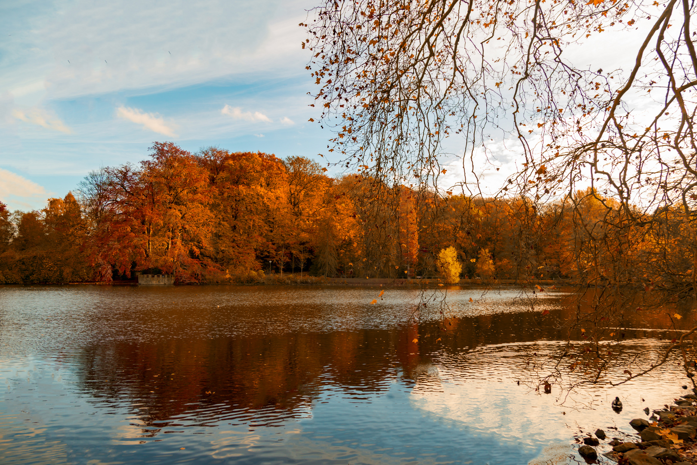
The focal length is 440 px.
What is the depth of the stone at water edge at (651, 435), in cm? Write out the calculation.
Endpoints: (641, 439), (661, 435)
Actual size ≈ 24.8 cm
Size in the image = √((661 − 641)² + (439 − 435)²) = 20 px
Distance = focal length × actual size / size in the image = 440 × 24.8 / 20 = 545.6 cm
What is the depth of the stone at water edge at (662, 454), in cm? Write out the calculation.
Endpoints: (644, 449), (680, 458)
Actual size ≈ 40.0 cm
Size in the image = √((680 − 644)² + (458 − 449)²) = 37 px
Distance = focal length × actual size / size in the image = 440 × 40.0 / 37 = 475.7 cm
